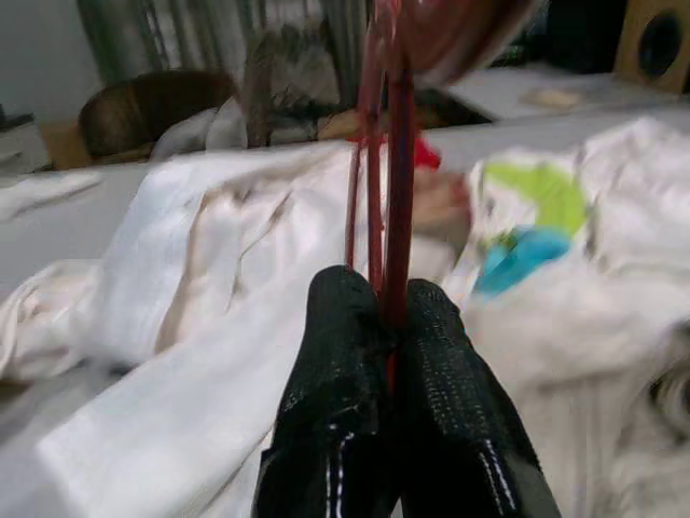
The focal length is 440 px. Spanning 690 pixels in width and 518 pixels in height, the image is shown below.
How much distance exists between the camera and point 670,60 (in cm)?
79.1

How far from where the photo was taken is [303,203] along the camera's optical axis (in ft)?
0.97

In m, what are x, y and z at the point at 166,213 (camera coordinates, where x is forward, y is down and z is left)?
(0.286, -0.028, 0.115)

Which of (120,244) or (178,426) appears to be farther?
(120,244)

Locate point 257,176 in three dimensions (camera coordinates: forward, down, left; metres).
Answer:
(0.331, -0.060, 0.065)

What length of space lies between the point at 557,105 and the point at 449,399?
2.946ft

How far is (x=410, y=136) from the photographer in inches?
2.52

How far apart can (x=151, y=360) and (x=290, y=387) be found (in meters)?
0.19

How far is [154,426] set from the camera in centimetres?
20.8

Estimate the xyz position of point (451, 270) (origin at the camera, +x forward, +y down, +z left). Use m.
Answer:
(0.249, 0.008, -0.061)

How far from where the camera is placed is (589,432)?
0.577ft

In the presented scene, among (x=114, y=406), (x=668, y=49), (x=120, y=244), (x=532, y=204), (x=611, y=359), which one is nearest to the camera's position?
(x=611, y=359)

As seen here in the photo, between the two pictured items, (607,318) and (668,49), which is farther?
(668,49)

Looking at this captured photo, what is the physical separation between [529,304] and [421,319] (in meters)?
0.13

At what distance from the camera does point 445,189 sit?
0.947ft

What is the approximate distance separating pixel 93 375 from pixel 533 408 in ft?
0.85

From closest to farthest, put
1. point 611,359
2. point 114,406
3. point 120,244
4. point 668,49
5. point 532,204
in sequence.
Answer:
point 611,359 → point 114,406 → point 120,244 → point 532,204 → point 668,49

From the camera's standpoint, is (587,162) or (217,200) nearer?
(217,200)

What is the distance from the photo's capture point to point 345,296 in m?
0.08

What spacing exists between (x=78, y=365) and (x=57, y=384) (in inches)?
0.60

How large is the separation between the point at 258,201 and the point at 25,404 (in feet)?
0.63

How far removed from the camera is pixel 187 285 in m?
0.27

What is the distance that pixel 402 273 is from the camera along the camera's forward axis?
2.86 inches
